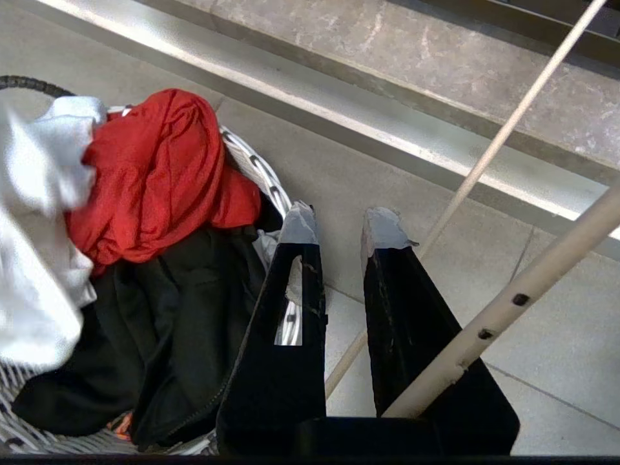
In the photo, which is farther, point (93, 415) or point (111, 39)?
point (111, 39)

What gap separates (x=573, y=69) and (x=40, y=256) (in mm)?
547

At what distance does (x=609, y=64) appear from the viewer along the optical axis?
413 mm

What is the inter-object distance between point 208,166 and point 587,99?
38.9cm

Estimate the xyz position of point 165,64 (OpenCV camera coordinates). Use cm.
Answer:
(-28.0, -32.3, 80.7)

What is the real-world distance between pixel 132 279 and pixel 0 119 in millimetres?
178

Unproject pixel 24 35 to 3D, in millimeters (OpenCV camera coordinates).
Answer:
(-627, -433, 909)

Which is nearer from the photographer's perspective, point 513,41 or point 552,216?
point 513,41

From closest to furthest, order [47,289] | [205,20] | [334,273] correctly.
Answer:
[47,289] → [205,20] → [334,273]

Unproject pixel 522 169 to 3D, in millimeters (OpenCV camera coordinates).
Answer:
(282, -83, 559)

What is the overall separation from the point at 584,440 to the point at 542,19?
58.3cm

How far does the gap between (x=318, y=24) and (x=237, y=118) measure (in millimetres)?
348

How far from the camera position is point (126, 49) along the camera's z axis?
2.720 feet

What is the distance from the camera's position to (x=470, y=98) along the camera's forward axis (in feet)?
1.474

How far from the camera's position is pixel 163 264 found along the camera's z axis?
0.424m

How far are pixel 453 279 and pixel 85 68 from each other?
83.5cm

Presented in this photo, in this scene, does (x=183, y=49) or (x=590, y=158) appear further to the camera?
(x=183, y=49)

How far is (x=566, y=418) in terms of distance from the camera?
2.052ft

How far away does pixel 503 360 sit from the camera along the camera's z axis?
0.654 metres

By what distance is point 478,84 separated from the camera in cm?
45.0

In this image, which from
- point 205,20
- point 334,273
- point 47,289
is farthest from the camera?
point 334,273

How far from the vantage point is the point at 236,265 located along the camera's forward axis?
0.417 meters

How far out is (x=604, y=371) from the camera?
62.9 cm
